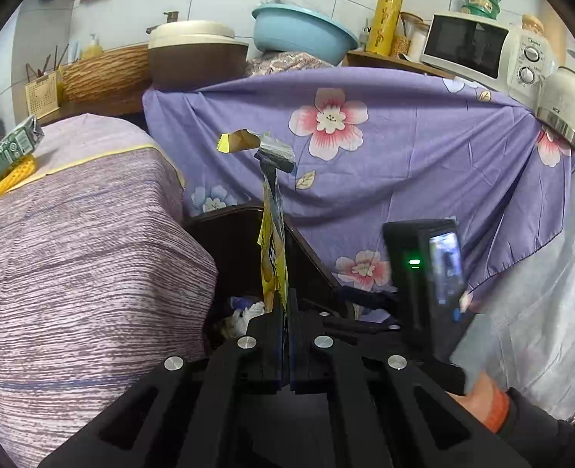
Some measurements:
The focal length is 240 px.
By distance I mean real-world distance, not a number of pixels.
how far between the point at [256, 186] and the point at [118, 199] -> 387mm
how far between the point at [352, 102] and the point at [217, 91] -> 293mm
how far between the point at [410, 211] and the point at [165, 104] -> 602mm
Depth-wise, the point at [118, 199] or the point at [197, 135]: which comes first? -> the point at [118, 199]
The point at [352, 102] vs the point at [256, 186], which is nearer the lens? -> the point at [352, 102]
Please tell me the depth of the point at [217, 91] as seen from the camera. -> 435mm
